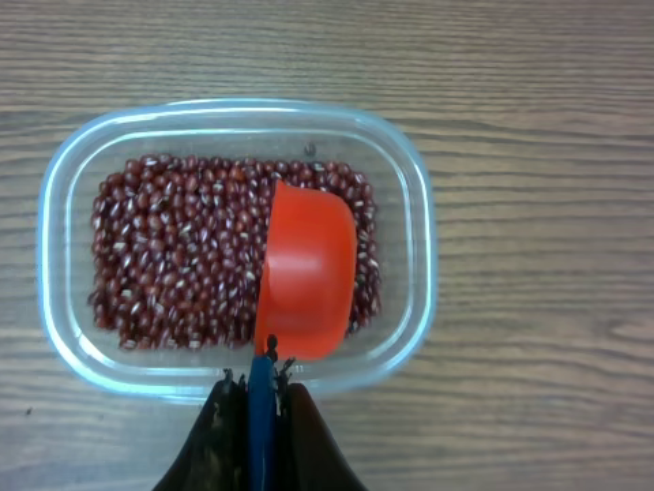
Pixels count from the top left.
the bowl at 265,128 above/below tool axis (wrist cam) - Up 3.8 centimeters
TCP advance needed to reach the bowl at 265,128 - 11.5 centimeters
